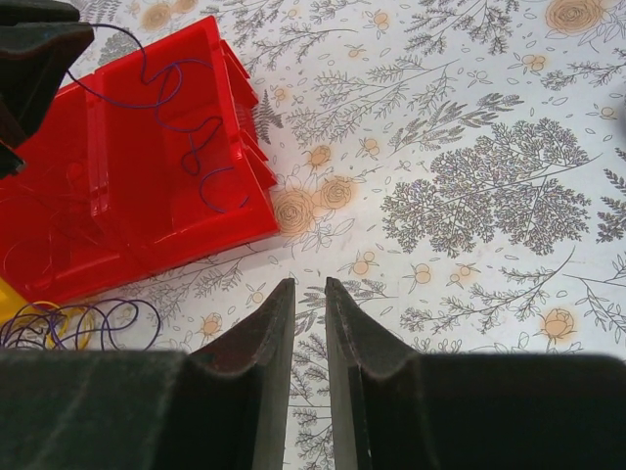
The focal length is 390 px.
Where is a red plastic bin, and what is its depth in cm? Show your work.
Location: (142, 214)
Opposite edges: (99, 98), (157, 272)
Span in pixels = sqrt((157 - 99)^2 + (272 - 98)^2) = 183 px
Actual span: about 15.5 cm
Distance = focal length * actual span / span in pixels = 390 * 15.5 / 183 = 33.0 cm
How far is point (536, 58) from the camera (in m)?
0.305
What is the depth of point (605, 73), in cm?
28.7
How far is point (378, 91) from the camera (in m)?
0.338
